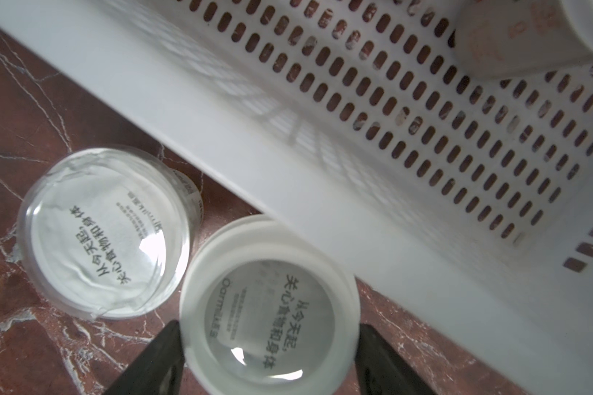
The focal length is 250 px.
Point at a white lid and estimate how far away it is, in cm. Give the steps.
Pixel: (270, 309)
Edge pixels: (187, 268), (344, 379)
Apparent span = √((344 − 187)² + (379 − 268)²) = 192 px
Actual span ≈ 6.7 cm
Distance = focal length × actual span ÷ apparent span = 250 × 6.7 ÷ 192 = 8.7 cm
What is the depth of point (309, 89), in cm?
14.6
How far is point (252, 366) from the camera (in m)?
0.094
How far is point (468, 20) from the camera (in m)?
0.127
